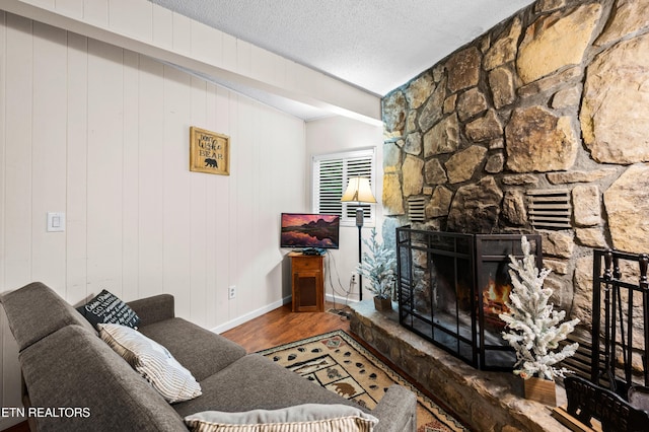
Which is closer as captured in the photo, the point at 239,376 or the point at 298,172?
the point at 239,376

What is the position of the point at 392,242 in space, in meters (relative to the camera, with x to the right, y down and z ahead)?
(0.78, 0.31, 3.17)

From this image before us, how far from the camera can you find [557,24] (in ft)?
5.49

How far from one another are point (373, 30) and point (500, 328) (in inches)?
93.1

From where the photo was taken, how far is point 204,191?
2775 millimetres

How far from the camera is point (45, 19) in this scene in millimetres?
1551

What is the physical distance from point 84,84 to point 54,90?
0.61ft

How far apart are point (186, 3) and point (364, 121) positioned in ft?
6.66

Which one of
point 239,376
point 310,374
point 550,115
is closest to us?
point 239,376

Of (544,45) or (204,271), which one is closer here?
(544,45)

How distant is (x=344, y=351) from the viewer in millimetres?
2512

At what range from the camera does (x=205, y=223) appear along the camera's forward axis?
9.15ft

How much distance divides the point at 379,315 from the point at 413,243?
0.77 m

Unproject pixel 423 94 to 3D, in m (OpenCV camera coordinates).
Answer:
(0.96, -1.18, 2.70)

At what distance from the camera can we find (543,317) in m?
1.46

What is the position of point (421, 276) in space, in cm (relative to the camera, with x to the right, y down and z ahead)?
(93, 58, 268)

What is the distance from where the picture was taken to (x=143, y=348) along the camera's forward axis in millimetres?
1192

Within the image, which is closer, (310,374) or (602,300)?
(602,300)

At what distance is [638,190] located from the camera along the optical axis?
4.62 feet

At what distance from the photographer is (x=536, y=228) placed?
1793mm

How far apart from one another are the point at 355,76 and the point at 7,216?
9.31 feet

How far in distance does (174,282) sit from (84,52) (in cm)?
188

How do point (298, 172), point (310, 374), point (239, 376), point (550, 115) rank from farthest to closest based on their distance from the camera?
point (298, 172) → point (310, 374) → point (550, 115) → point (239, 376)
